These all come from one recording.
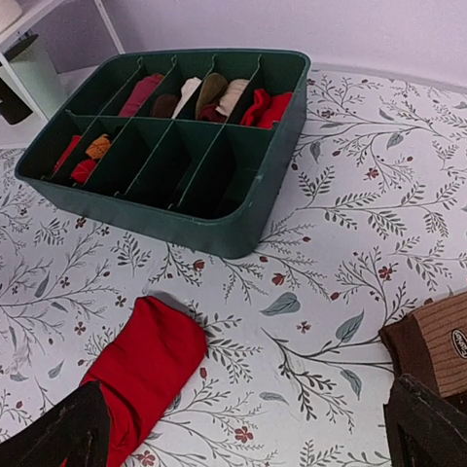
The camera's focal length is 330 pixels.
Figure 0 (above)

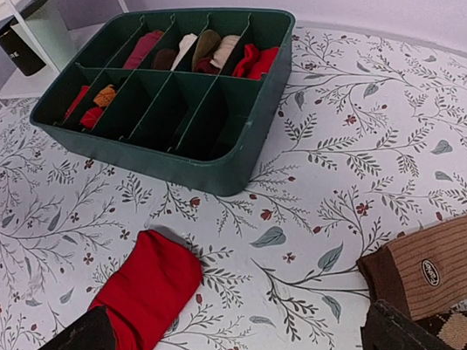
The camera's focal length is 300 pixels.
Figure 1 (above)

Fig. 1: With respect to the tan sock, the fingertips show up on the left side of the frame.
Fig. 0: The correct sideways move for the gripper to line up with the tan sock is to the right.
